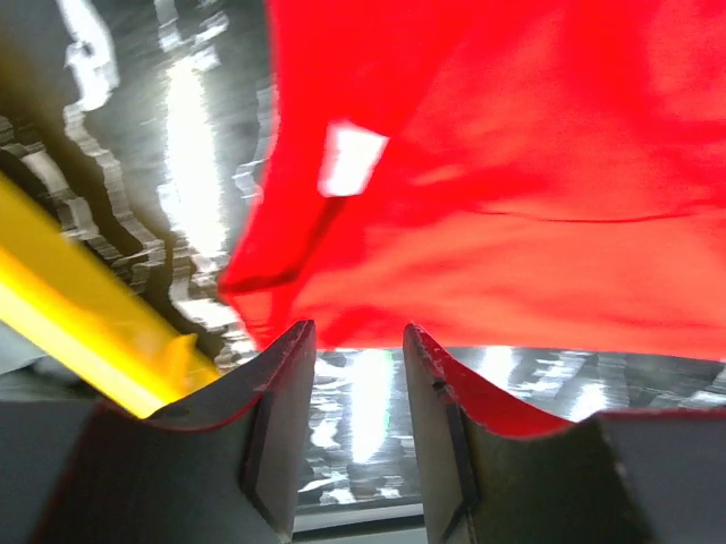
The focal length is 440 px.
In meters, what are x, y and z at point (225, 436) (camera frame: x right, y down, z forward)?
(-0.018, 0.021, 0.057)

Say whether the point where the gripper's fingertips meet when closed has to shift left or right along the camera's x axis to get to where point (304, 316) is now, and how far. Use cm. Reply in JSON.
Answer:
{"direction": "left", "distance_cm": 2.9}

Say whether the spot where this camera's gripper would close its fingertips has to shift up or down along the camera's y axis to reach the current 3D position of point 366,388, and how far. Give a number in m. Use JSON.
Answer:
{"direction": "down", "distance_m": 0.048}

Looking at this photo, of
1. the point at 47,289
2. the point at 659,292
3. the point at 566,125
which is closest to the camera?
the point at 47,289

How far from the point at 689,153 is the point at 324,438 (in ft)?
0.833

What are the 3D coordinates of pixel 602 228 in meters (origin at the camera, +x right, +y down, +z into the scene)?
(0.120, -0.024, 0.222)

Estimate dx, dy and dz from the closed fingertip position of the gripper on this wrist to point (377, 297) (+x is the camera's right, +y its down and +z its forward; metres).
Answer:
(0.008, -0.009, 0.074)

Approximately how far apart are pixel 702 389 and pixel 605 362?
0.306 ft

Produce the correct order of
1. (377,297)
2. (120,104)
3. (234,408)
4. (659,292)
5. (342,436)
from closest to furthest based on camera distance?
(234,408), (120,104), (377,297), (659,292), (342,436)

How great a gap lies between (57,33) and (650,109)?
0.240 m

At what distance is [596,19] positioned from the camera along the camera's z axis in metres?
0.173

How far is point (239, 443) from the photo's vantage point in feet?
0.207

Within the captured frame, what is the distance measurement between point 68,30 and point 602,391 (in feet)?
1.132

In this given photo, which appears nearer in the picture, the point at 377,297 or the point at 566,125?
the point at 566,125

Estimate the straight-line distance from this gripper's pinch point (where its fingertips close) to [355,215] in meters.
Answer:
0.070

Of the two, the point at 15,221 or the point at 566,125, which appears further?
the point at 566,125

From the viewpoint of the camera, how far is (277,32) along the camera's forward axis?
0.542 feet

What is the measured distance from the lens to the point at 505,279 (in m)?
0.231

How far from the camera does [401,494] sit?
329mm

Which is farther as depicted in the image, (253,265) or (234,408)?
(253,265)

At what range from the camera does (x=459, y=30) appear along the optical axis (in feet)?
0.554

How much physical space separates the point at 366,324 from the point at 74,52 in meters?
0.167

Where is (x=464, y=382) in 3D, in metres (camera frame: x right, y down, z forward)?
(0.021, 0.023, 0.094)

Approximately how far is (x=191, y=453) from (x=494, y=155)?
0.597ft

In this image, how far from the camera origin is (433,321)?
241mm

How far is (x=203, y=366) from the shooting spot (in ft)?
0.743

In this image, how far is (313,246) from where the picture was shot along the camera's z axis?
0.207 meters
